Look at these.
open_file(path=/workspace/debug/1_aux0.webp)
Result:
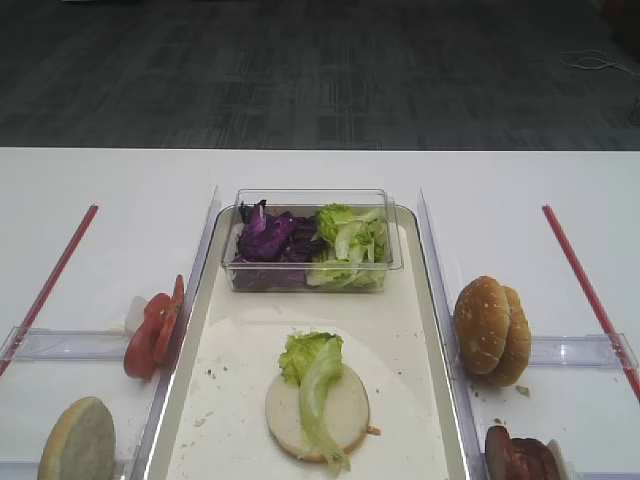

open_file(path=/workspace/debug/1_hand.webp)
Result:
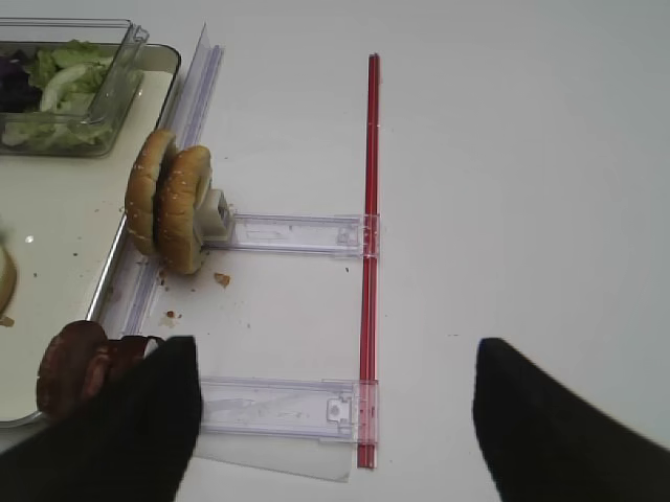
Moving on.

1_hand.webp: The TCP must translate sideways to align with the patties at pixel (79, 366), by 5 inches left.
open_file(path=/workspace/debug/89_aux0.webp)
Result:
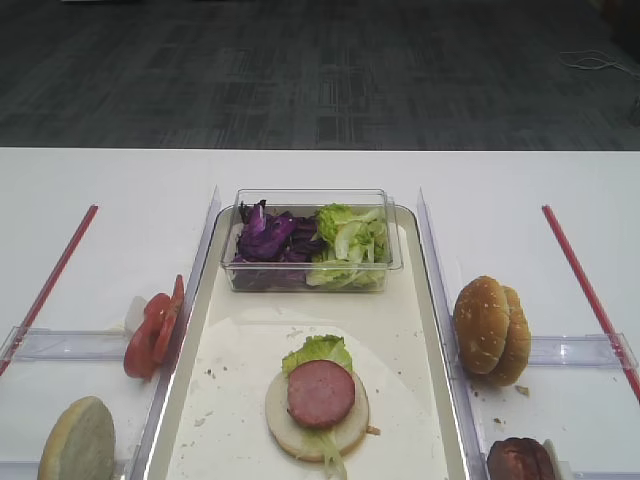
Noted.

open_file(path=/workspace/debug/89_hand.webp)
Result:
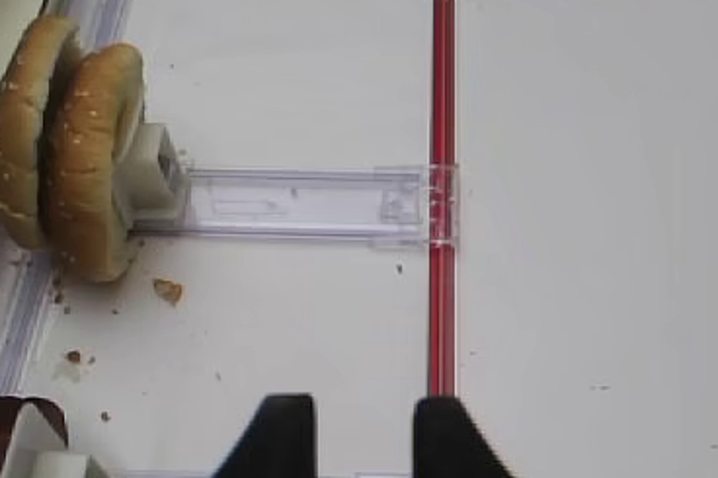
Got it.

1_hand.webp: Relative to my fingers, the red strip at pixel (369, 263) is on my right.
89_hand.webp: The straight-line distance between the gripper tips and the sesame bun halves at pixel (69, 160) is 9 inches.
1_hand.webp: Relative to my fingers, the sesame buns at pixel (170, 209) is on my left.
